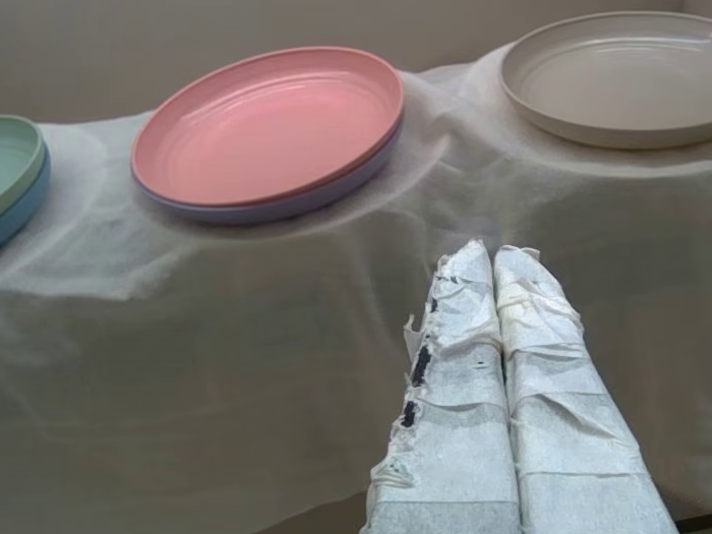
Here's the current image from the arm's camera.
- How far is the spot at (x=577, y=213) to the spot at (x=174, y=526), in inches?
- The segment joining the spot at (x=577, y=213) and the spot at (x=174, y=526) has a length of 14.0 inches.
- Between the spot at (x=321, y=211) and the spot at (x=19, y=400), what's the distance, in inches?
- The actual distance between the spot at (x=321, y=211) and the spot at (x=19, y=400) is close to 8.8 inches.
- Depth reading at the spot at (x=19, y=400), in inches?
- The distance between the lens and the spot at (x=19, y=400) is 17.2 inches.
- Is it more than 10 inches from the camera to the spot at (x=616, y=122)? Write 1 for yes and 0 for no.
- 1
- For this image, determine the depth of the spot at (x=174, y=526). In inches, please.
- The distance from the camera to the spot at (x=174, y=526) is 18.9 inches.
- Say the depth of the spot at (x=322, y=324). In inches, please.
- In camera coordinates, the spot at (x=322, y=324) has a depth of 16.6 inches.
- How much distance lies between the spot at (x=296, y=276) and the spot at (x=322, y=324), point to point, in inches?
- The distance from the spot at (x=296, y=276) to the spot at (x=322, y=324) is 1.4 inches.
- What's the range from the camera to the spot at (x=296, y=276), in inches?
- From the lens, the spot at (x=296, y=276) is about 16.5 inches away.
